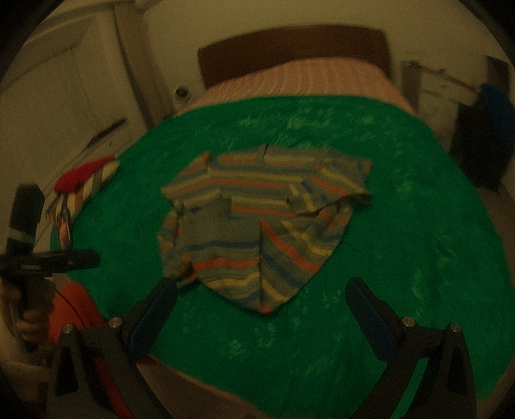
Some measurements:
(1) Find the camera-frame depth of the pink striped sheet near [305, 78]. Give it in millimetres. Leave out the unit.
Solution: 1121
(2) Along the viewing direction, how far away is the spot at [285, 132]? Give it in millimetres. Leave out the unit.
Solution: 561
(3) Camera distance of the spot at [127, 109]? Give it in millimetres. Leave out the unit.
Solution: 1678
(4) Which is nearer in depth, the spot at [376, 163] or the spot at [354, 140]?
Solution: spot at [376, 163]
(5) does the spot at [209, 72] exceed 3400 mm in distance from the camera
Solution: no
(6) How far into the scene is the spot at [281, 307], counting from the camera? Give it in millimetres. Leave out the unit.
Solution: 214
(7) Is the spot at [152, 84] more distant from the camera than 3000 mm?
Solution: no
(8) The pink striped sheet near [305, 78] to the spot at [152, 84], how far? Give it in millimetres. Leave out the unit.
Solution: 1831
